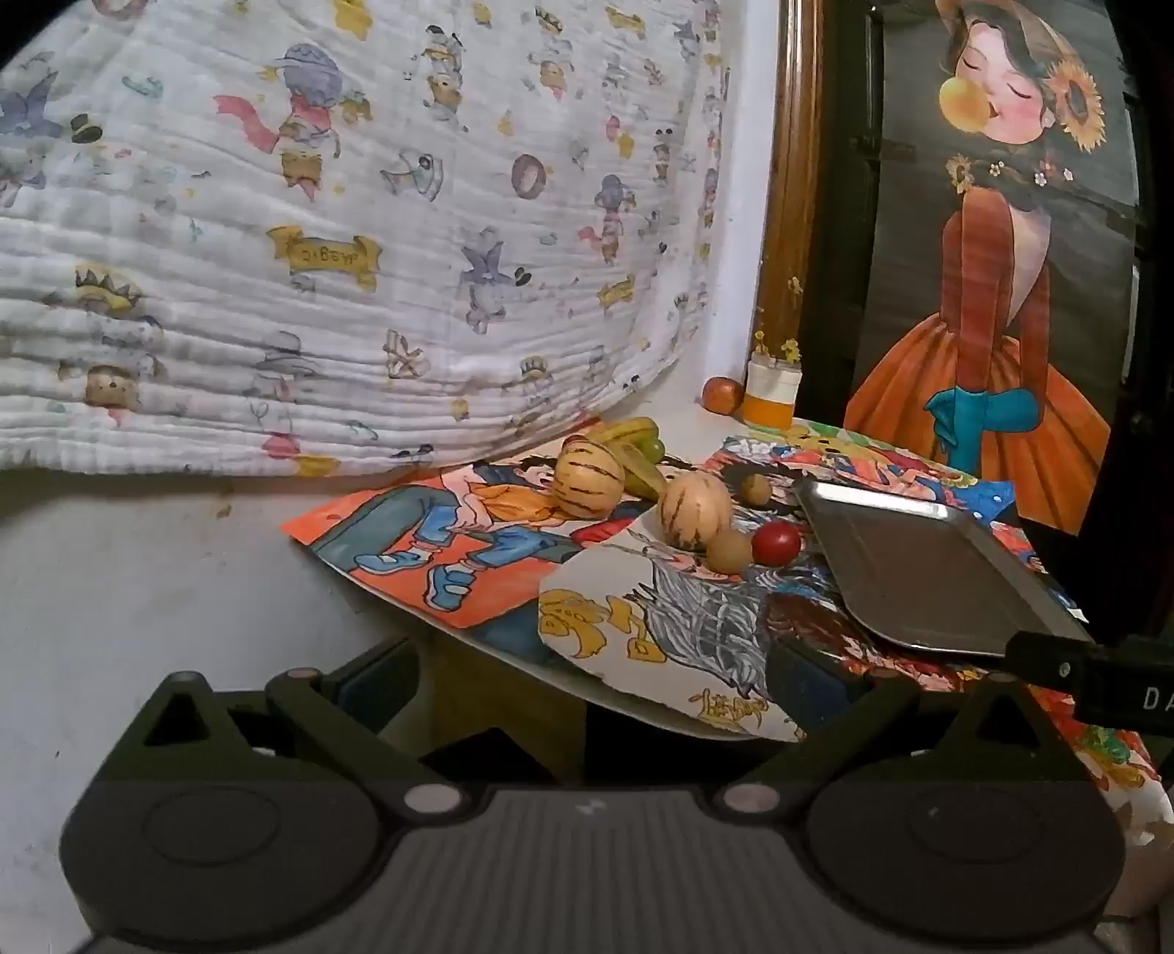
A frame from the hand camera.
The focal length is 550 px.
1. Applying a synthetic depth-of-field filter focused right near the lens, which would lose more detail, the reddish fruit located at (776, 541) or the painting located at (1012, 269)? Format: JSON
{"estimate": "the painting"}
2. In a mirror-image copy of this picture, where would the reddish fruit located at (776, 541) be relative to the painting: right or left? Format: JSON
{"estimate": "right"}
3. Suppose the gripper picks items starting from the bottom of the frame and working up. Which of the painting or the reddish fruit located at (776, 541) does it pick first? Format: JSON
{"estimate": "the reddish fruit"}
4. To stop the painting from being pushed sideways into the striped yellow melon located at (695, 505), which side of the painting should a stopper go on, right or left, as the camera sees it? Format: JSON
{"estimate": "left"}
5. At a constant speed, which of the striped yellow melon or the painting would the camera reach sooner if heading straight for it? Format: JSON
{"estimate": "the striped yellow melon"}
